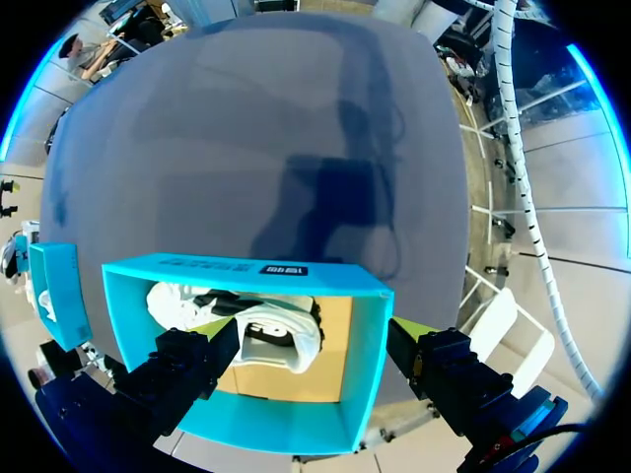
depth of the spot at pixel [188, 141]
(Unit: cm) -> 30.4 centimetres
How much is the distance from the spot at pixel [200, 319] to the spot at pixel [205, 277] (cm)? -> 9.0 centimetres
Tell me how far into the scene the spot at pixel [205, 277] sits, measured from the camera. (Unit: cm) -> 19.0 centimetres
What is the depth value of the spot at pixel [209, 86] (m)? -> 0.298 metres
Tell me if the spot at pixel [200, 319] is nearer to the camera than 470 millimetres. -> Yes
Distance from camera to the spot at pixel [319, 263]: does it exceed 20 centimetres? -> Yes
